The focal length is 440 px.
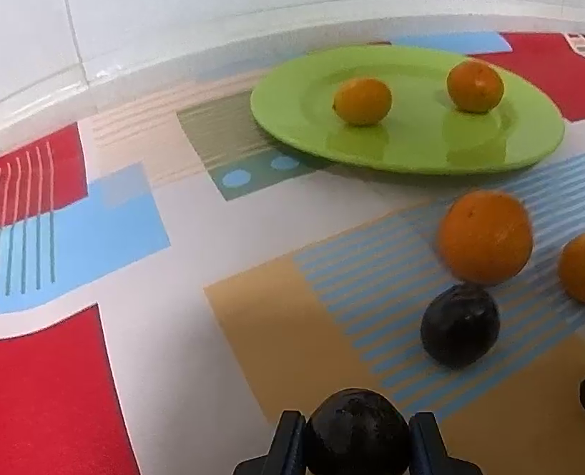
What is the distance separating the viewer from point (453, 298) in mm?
144

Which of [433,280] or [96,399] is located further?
[433,280]

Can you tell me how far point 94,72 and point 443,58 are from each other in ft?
0.97

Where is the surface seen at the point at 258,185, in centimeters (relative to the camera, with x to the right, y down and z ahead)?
(-1.9, -3.0, 24.8)

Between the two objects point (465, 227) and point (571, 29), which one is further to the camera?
point (571, 29)

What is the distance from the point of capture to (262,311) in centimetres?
17.9

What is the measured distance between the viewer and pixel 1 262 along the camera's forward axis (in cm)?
21.7

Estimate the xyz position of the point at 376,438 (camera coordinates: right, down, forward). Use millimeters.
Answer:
(19, 47, 95)

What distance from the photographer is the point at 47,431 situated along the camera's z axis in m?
0.14

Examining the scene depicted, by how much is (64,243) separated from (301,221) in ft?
0.45

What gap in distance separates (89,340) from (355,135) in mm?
192

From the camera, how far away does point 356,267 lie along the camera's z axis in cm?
19.2

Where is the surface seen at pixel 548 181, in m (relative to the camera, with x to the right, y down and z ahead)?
(0.154, -0.040, 0.236)

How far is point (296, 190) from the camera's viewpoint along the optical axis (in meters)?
0.24

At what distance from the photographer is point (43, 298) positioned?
19.9 cm

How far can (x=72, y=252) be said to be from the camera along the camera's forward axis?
22.4 cm

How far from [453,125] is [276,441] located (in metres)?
0.25

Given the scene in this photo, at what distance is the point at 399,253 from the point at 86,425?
15.3cm

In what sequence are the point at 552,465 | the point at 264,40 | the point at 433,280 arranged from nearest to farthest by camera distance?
1. the point at 552,465
2. the point at 433,280
3. the point at 264,40

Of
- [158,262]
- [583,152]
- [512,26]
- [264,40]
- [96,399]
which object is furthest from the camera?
[512,26]

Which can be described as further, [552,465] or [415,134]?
[415,134]

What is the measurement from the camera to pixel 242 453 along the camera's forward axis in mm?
133

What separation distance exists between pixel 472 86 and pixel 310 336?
0.22 meters
